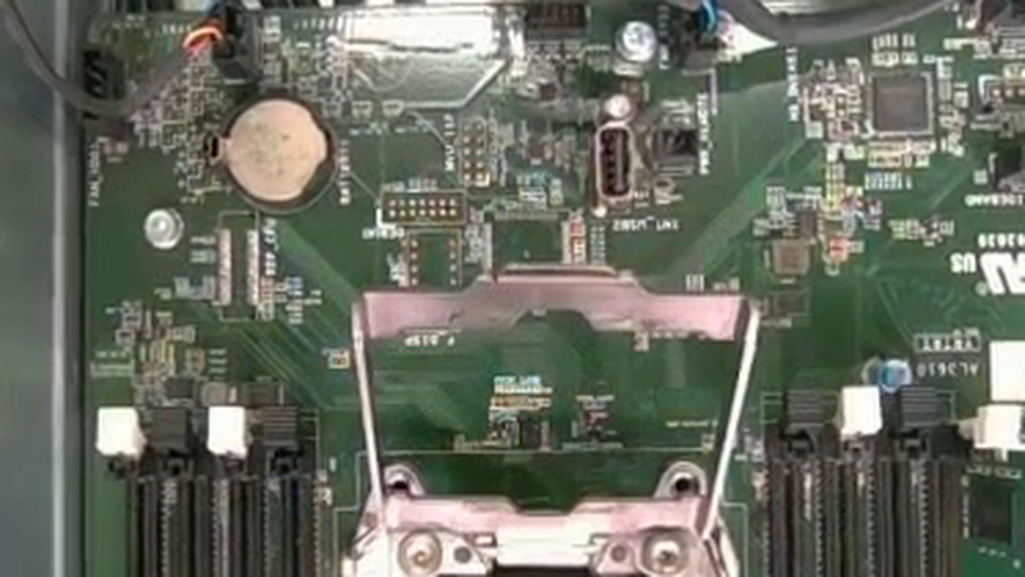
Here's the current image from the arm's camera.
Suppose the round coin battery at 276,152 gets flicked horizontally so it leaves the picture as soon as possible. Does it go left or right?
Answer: left
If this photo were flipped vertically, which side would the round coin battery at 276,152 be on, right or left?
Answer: left
